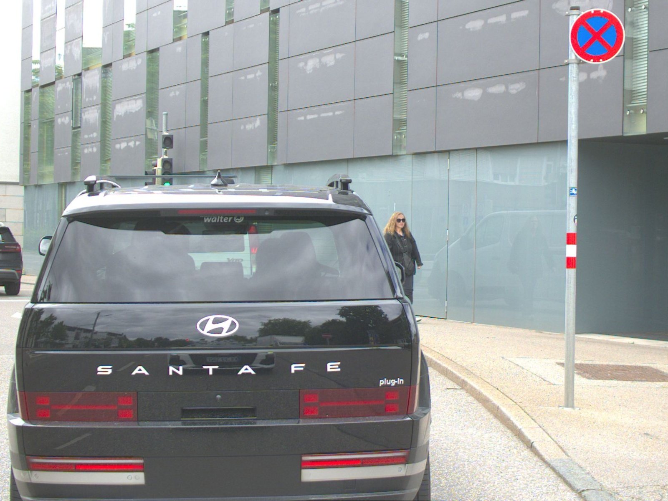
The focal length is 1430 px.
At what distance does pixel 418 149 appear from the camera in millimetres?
24639

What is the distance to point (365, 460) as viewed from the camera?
19.2 ft

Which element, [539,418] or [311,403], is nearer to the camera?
[311,403]

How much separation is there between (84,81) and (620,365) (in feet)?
102

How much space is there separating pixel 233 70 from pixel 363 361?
89.5 ft

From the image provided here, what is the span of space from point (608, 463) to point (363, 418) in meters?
3.67

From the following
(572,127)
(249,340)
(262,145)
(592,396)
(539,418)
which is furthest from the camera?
(262,145)

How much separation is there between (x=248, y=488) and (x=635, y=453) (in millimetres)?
4203

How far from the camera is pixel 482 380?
1308 centimetres

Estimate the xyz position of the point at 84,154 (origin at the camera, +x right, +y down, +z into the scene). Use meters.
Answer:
(-7.60, -2.90, 43.57)

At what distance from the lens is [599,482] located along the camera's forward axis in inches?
329

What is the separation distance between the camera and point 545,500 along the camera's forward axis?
8043 mm

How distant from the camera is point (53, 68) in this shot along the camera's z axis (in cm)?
4690

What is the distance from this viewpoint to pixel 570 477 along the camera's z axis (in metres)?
8.55

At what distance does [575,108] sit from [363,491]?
15.2 metres

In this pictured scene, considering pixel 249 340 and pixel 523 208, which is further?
pixel 523 208

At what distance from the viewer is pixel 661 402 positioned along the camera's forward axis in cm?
1185

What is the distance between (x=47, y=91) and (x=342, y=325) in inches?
1705

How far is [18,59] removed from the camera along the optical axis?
5513cm

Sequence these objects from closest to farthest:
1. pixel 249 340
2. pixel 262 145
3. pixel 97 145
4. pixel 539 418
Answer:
pixel 249 340 < pixel 539 418 < pixel 262 145 < pixel 97 145

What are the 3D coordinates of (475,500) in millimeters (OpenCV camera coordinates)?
(793, 1392, 8032)

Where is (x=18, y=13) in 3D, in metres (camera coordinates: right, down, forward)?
(-12.16, -9.08, 55.10)

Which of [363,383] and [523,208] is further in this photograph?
[523,208]
